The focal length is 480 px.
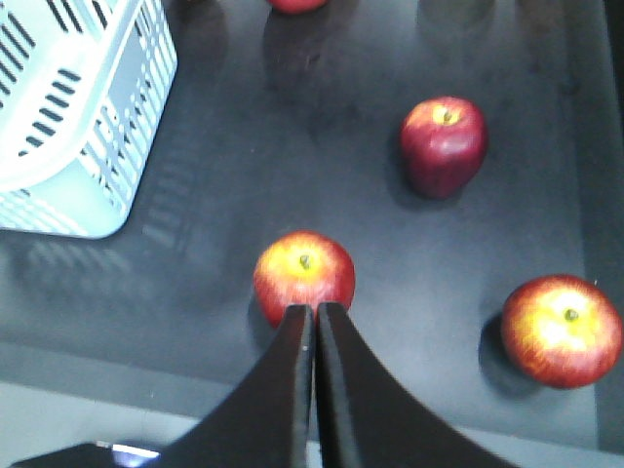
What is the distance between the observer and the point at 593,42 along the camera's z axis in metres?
0.532

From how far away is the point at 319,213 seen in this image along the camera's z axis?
0.450 metres

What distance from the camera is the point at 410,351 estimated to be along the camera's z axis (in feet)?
1.286

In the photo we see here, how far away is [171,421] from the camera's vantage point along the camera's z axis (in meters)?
0.371

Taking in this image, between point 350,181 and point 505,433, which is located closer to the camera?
point 505,433

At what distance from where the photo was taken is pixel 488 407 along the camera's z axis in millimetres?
373

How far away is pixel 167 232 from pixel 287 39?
265mm

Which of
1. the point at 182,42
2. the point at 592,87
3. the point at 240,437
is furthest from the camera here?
the point at 182,42

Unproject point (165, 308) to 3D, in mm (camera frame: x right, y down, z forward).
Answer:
(-125, 78, 412)

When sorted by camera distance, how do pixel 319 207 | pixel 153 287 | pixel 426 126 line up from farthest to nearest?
pixel 319 207, pixel 153 287, pixel 426 126

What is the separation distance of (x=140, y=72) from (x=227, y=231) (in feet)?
0.531

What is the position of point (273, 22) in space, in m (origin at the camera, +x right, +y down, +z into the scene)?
(-0.045, -0.229, 0.566)

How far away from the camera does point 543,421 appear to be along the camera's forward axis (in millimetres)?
367

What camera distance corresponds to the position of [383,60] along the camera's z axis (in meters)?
0.533

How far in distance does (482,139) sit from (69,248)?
37.2cm

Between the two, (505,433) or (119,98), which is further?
(119,98)

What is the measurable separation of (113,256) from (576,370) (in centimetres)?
37.7

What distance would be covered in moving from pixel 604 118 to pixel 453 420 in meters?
0.336

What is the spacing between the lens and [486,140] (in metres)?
0.395

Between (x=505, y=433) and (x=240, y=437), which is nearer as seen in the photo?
(x=240, y=437)

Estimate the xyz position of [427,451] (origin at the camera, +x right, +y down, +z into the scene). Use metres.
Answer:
(0.014, 0.029, 0.060)

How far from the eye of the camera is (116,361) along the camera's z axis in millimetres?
392

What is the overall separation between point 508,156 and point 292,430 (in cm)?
45.8
